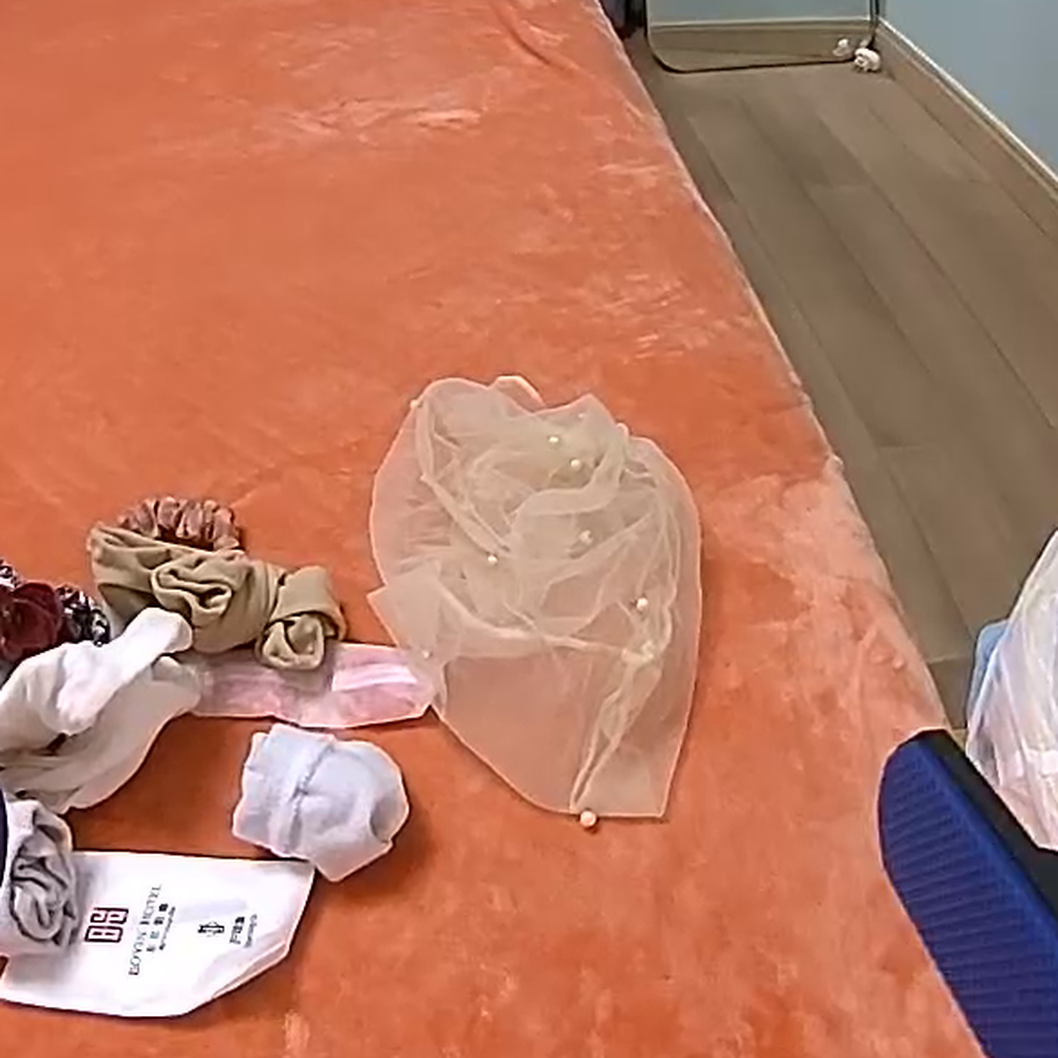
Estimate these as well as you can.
Q: With a horizontal ruler's zero at the left edge of the photo, which has the smaller reading, the balled white sock at (x=324, y=791) or the white printed paper packet at (x=161, y=926)?
A: the white printed paper packet
Q: From the camera's view, to catch the white printed paper packet at (x=161, y=926) before it topples sideways into the balled white sock at (x=324, y=791), put the support on its left or right side?
A: right
Q: To spot the white cloth at (x=89, y=700) near the beginning of an edge-to-edge sweep of the photo, should the sweep begin at the left or right edge?
A: left
Q: Does the tan stocking come before or after the image centre in a left-to-right scan?
A: before
